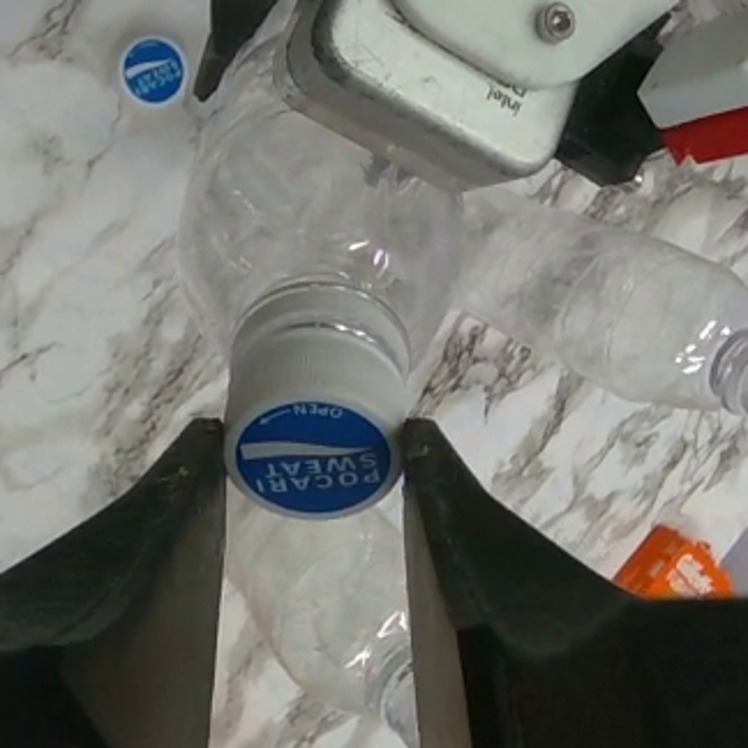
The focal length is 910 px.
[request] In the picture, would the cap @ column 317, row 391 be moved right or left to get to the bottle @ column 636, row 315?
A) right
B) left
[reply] A
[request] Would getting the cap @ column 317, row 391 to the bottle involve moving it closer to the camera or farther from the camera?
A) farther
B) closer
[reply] A
